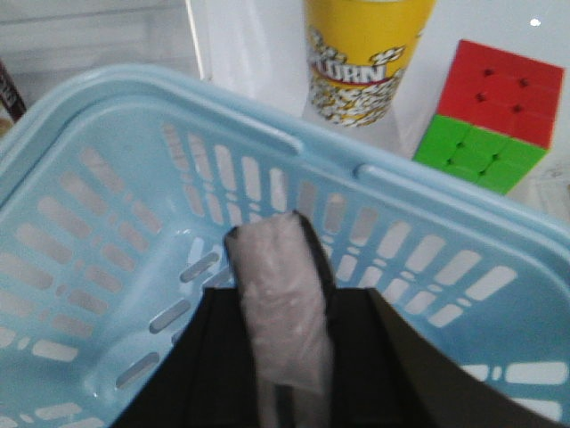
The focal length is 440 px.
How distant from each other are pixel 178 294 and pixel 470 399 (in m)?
0.321

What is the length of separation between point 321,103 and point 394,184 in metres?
0.236

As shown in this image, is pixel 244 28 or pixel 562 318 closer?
pixel 562 318

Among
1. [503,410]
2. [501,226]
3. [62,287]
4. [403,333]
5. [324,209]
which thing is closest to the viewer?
[503,410]

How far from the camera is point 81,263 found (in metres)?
0.296

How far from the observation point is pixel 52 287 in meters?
0.277

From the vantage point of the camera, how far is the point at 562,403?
0.646 ft

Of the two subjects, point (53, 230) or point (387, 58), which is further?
point (387, 58)

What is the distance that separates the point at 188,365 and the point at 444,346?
30.0 centimetres

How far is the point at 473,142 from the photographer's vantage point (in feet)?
1.159

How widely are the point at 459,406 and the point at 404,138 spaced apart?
0.391 meters

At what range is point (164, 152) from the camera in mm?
295

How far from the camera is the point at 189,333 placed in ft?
0.312

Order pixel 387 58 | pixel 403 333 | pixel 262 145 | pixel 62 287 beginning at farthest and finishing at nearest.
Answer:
pixel 387 58 → pixel 62 287 → pixel 262 145 → pixel 403 333

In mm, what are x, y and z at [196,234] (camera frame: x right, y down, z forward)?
(-76, 28, 388)

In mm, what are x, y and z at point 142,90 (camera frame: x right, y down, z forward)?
(-79, -64, 248)

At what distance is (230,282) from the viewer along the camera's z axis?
370 mm

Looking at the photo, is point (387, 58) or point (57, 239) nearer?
point (57, 239)

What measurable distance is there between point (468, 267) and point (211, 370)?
198mm

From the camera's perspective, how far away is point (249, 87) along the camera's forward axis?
1.537ft

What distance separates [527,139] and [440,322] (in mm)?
152

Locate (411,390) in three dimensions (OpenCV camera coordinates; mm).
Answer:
(22, 32, 75)

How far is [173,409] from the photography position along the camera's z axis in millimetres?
73
